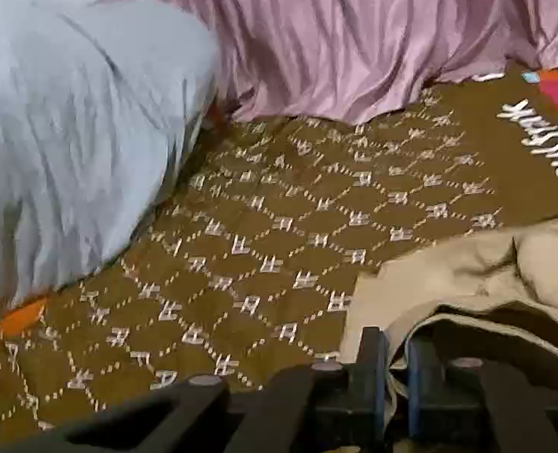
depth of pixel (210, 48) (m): 1.14
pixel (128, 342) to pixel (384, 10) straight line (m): 0.93
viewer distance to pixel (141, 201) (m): 0.88
